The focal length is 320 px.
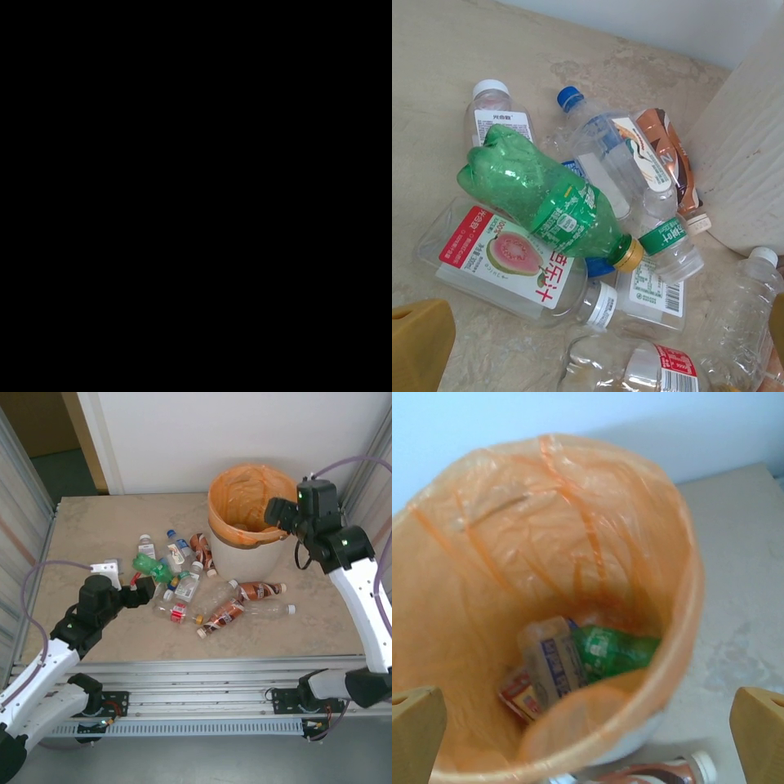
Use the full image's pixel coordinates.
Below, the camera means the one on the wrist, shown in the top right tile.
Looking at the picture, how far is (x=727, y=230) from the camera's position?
1.237 feet

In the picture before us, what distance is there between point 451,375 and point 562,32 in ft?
1.67

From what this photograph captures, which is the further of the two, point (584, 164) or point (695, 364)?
point (584, 164)

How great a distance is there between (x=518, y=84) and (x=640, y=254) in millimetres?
287

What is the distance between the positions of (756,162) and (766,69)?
0.295ft

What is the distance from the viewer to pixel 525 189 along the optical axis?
0.23m

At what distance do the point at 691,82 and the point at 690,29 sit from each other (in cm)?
11.3

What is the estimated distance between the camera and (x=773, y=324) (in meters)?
0.09

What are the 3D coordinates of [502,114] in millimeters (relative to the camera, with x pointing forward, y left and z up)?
(331, 87, 83)

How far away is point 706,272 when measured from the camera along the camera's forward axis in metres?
0.36

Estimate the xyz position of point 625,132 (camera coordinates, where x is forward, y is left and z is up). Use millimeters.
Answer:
(279, -34, 57)

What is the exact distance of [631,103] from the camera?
49.3 cm

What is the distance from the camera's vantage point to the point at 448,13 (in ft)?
1.50

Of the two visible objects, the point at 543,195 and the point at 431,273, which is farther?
the point at 431,273

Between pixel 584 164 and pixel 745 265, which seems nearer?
pixel 584 164

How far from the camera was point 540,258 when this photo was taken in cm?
25.4

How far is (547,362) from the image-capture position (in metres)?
0.26
